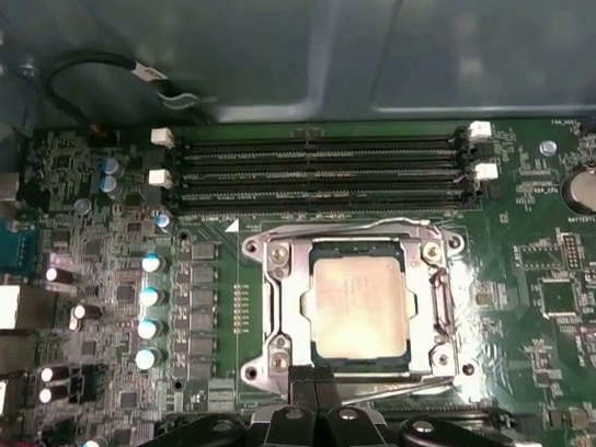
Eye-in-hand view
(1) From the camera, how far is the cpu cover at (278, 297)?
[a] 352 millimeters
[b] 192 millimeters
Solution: [b] 192 millimeters
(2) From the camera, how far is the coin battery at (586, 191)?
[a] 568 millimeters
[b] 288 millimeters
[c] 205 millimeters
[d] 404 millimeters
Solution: [c] 205 millimeters
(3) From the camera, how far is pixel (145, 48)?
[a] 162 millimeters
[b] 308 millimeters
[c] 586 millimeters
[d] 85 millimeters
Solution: [a] 162 millimeters
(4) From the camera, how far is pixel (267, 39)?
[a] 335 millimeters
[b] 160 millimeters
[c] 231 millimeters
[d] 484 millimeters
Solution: [b] 160 millimeters
